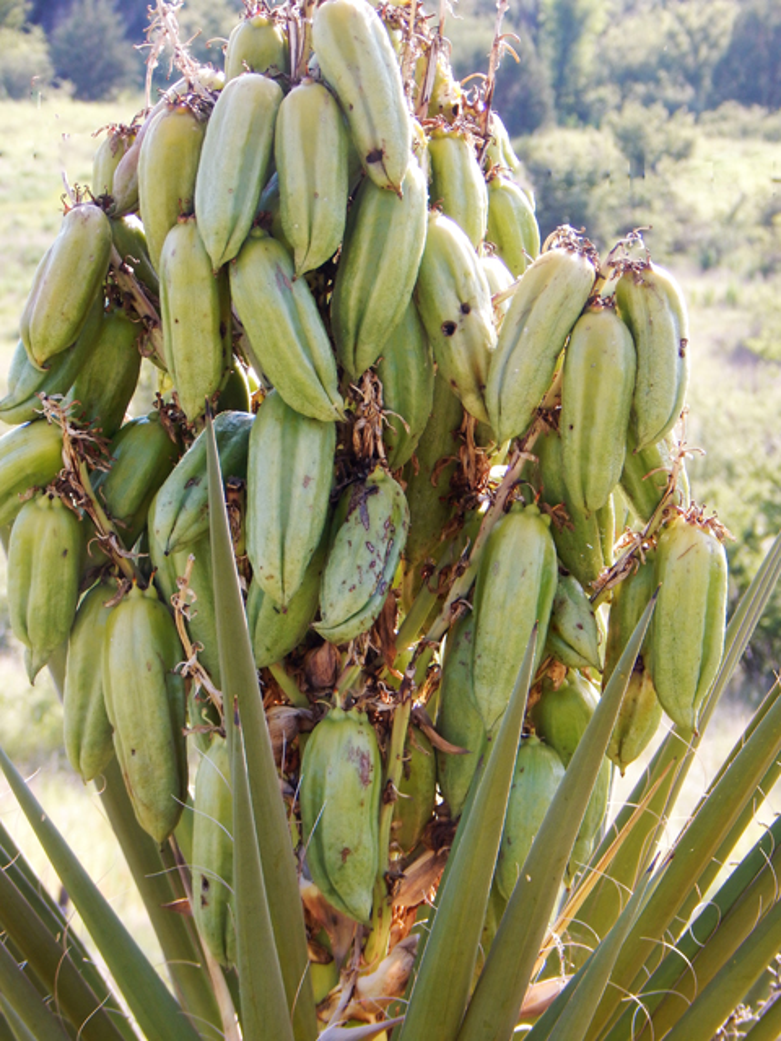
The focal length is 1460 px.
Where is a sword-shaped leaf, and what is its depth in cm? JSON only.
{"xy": [588, 981], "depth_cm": 67.0}
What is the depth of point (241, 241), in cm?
72.6
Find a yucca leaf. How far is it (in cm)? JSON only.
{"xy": [152, 897], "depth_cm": 89.9}
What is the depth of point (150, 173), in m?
0.746
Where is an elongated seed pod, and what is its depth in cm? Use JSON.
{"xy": [148, 709], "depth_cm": 76.7}
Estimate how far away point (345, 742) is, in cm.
76.0
